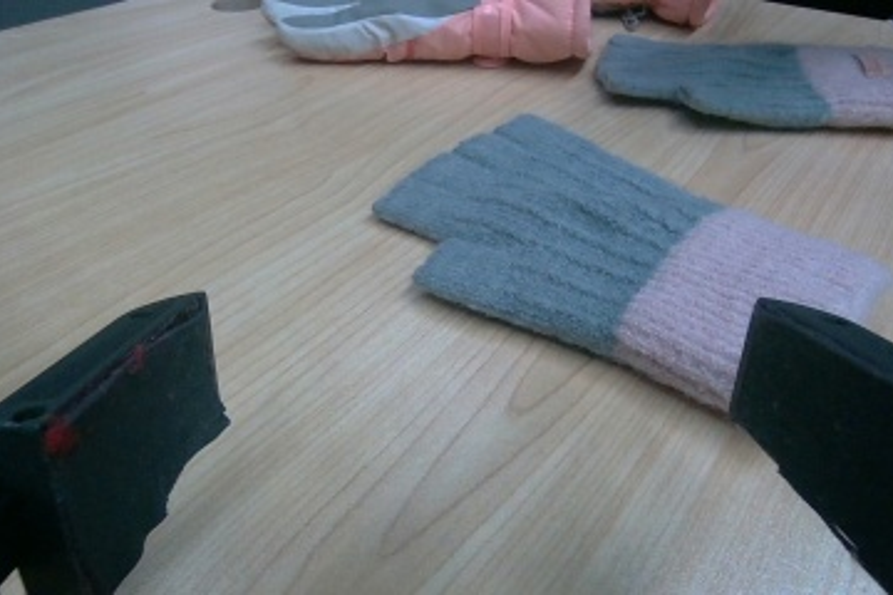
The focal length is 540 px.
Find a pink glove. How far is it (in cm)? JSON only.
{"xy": [368, 30], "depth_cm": 31.0}
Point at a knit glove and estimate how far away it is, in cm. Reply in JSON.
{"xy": [589, 254], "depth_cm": 17.5}
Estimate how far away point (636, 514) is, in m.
0.125
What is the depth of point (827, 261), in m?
0.164
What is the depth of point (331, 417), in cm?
14.6
